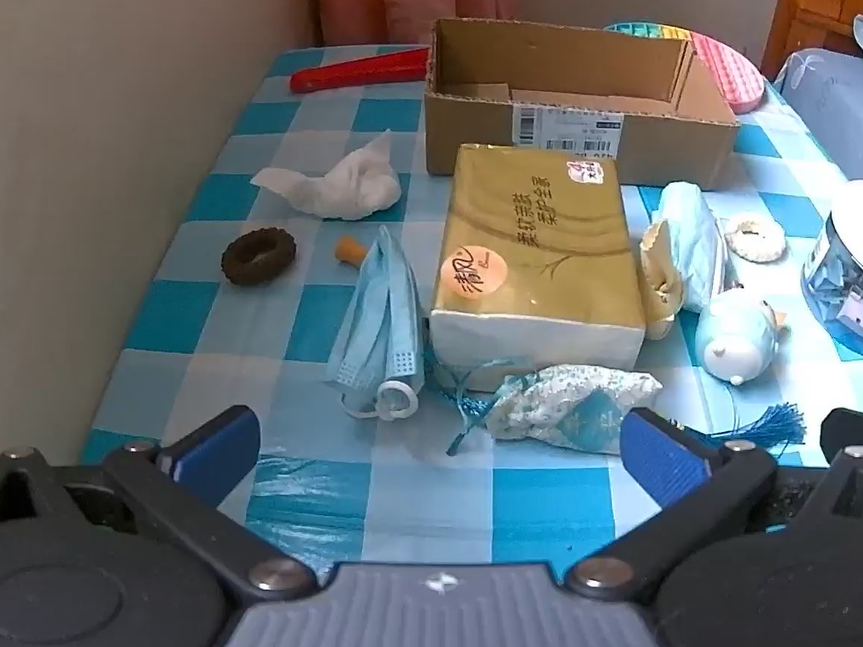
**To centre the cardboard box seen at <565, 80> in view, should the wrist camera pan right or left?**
right

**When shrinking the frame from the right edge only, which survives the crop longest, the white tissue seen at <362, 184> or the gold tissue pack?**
the white tissue

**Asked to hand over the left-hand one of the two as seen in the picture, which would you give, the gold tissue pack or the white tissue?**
the white tissue

